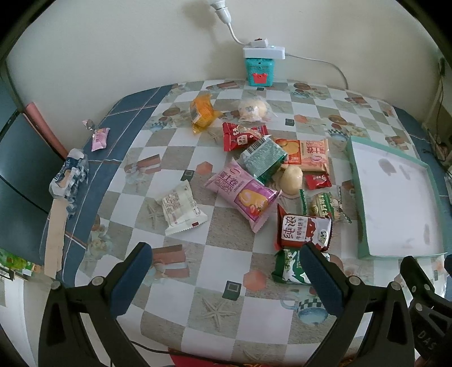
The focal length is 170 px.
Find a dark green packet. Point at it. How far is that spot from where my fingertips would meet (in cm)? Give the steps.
Where the fingertips would meet: pixel (224, 239), depth ~ 13.1 cm
Dark green packet: pixel (264, 156), depth ~ 25.5 cm
Ahead = object depth - fingertip depth = 25.5 - 13.1 = 12.4 cm
Right of the fingertips ~ 6.0 cm
Down from the fingertips ~ -9.1 cm
Distance = sqrt(ahead**2 + right**2 + down**2) = sqrt(12.4**2 + 6.0**2 + (-9.1)**2) = 16.5 cm
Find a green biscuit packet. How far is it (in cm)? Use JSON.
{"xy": [288, 268], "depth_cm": 18.5}
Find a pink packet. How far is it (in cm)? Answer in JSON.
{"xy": [243, 195], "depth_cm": 23.3}
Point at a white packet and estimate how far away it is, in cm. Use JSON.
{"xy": [181, 209], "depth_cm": 25.2}
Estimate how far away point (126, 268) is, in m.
0.072
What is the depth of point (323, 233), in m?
0.188
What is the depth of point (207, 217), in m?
0.257
